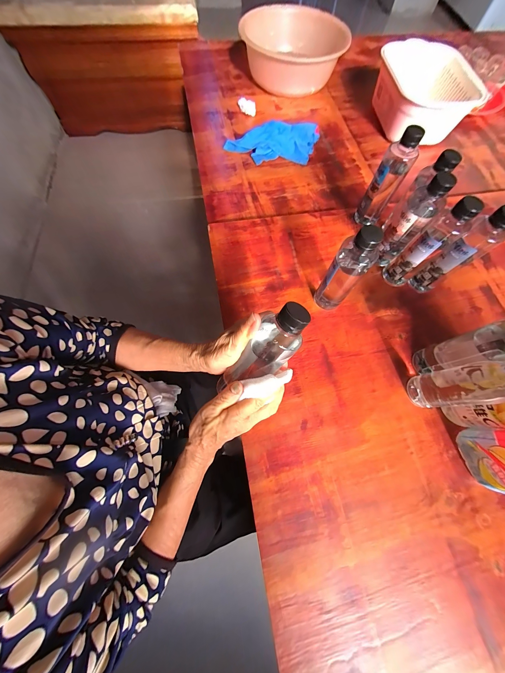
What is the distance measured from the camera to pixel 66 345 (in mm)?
270

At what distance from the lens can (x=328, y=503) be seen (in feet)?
1.116

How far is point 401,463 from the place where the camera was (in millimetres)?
362

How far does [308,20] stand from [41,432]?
4.184ft

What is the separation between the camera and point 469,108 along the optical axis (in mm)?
575

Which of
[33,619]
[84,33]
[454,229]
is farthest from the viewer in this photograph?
[84,33]

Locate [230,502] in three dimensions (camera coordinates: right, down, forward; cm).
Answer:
(-4.0, 29.9, 40.4)

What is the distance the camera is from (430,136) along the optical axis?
2.070 feet

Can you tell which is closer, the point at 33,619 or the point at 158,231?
the point at 33,619

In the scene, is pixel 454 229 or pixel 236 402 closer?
pixel 236 402

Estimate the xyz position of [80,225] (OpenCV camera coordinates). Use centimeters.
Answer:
(-93.8, -60.9, 122.5)

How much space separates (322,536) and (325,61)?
1140mm

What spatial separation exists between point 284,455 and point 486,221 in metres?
0.475

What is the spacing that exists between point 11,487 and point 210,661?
52.17 inches

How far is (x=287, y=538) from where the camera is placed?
32.4cm

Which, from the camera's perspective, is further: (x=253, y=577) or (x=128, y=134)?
(x=128, y=134)

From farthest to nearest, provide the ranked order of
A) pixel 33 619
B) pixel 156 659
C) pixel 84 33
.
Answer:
pixel 84 33 → pixel 156 659 → pixel 33 619

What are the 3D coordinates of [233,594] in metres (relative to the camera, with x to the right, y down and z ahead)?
(-0.087, 1.161, 1.009)

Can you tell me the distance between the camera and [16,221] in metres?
1.043

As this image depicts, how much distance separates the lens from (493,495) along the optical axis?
1.147 feet

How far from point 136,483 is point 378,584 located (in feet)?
1.174

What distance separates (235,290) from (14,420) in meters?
0.357

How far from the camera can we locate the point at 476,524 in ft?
1.103
